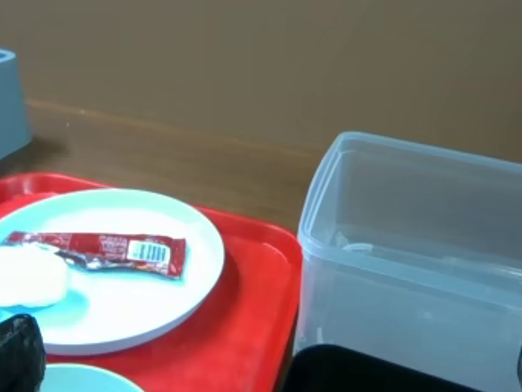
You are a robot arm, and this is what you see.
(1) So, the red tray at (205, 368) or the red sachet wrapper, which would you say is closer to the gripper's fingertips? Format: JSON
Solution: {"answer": "red tray"}
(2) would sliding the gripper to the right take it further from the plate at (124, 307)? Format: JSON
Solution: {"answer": true}
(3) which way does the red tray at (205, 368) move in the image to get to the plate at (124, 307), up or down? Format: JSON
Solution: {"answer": "up"}
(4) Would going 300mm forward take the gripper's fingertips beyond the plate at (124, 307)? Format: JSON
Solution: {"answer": true}
